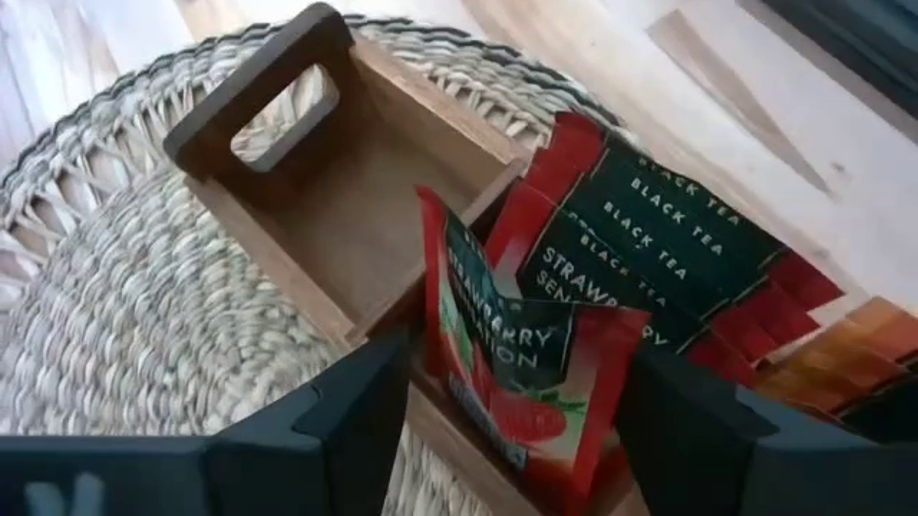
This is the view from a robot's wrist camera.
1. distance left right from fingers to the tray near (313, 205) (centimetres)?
7.0 cm to the left
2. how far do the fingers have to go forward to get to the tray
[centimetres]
8.7 cm
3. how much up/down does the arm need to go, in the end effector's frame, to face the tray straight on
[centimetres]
1.1 cm up
